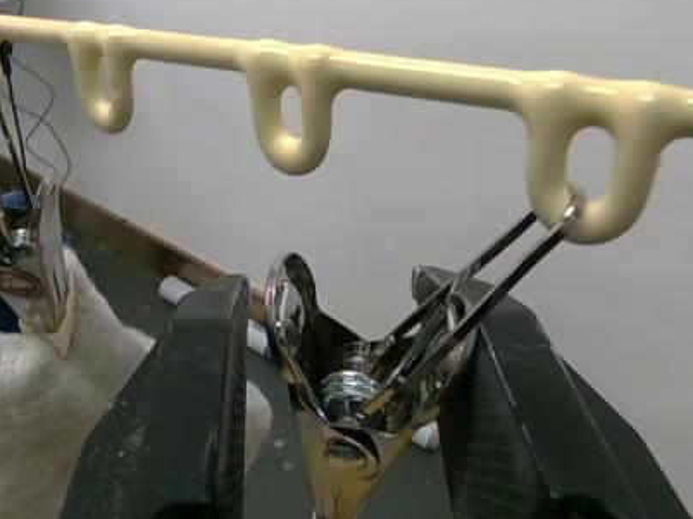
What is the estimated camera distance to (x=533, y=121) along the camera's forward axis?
0.260 feet

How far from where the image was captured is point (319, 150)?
0.096 meters

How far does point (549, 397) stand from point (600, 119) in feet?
0.100

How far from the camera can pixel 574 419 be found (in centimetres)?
7.1

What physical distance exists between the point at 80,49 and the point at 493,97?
7.0 centimetres

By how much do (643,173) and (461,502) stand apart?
4.4cm

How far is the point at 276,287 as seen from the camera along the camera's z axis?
3.54 inches

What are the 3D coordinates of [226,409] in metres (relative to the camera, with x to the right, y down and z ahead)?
(-0.012, 0.015, 0.068)

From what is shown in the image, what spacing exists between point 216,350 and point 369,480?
0.086 feet

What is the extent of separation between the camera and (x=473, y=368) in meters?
0.081

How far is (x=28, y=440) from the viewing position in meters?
0.133

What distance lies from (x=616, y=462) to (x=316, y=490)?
42mm

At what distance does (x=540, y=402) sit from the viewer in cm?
7.2

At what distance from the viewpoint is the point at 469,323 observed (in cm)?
8.2

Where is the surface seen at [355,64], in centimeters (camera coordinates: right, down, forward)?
(0.1, -2.5, 8.8)

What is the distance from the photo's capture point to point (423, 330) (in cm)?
8.3

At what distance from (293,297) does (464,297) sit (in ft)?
0.071

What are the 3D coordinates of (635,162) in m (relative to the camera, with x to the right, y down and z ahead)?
(0.031, -0.011, 0.077)
